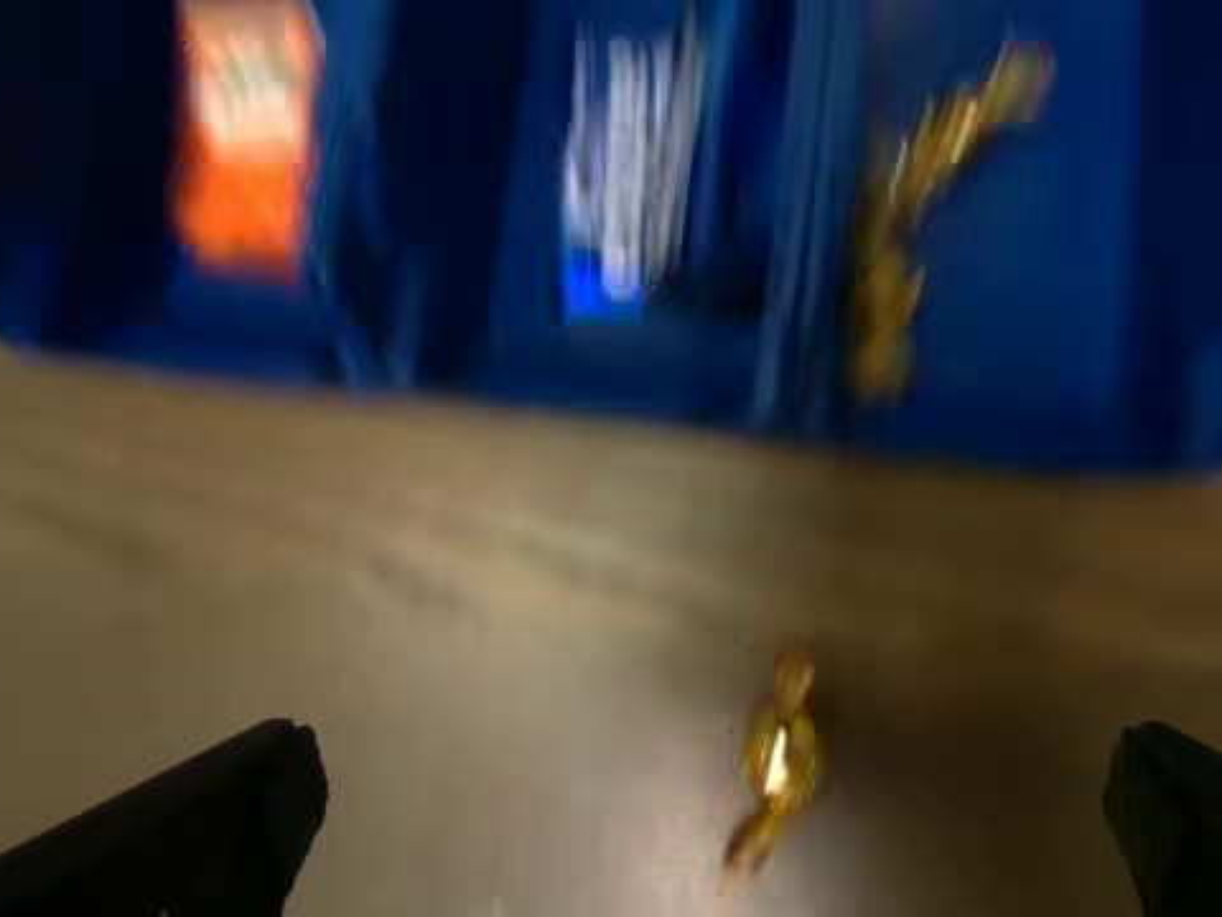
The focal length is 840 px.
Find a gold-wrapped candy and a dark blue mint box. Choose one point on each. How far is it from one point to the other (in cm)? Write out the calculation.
Gold-wrapped candy: pixel (780, 747), depth ≈ 22.5 cm
Dark blue mint box: pixel (1126, 243), depth ≈ 23.5 cm
Difference in the image plane ≈ 17.0 cm
Depth difference = 23.5 − 22.5 = 1.0 cm
Straight-line distance = √(difference in the image plane² + depth difference²) = √(17.0² + 1.0²) = 17.0 cm
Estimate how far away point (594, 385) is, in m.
0.224
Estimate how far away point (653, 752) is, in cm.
23.3
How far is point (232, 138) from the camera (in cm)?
21.3
